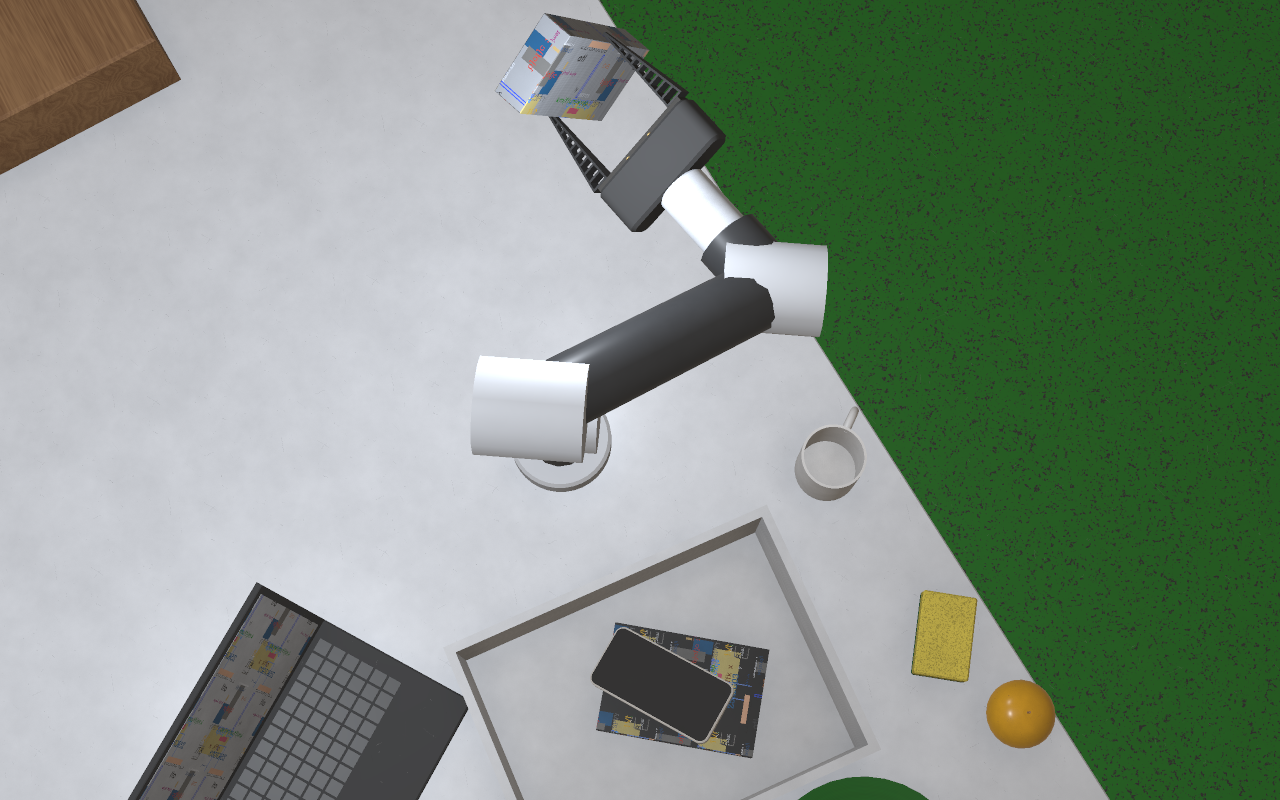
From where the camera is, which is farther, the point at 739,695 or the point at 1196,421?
the point at 1196,421

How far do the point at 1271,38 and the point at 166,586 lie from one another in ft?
7.465

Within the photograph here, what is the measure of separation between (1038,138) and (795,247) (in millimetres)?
1555

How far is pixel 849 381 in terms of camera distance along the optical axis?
9.635 ft

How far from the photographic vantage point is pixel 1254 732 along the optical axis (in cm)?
279.5

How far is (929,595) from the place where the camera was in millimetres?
1948

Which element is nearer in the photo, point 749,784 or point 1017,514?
point 749,784

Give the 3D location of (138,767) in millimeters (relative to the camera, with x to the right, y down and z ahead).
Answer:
(-588, 431, 1923)

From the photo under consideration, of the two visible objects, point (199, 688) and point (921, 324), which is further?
point (921, 324)

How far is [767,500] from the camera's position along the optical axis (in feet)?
6.558

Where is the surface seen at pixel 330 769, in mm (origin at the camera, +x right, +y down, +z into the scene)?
(-361, 430, 1911)

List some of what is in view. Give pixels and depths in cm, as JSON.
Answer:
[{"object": "phone", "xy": [662, 685], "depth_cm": 188.5}, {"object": "mug", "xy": [831, 460], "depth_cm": 200.7}]

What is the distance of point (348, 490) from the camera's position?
2000mm

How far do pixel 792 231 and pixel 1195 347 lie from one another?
29.67 inches

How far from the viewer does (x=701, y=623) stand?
1.961 m

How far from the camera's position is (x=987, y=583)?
2.853 metres

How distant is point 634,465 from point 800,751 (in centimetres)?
39.4

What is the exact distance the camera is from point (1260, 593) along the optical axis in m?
2.850
